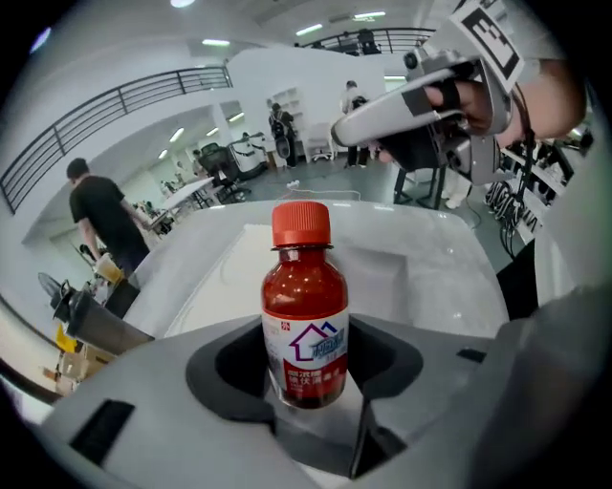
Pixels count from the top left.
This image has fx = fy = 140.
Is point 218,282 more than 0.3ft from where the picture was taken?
yes
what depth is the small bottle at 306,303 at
~0.2ft
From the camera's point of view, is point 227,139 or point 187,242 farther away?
point 227,139
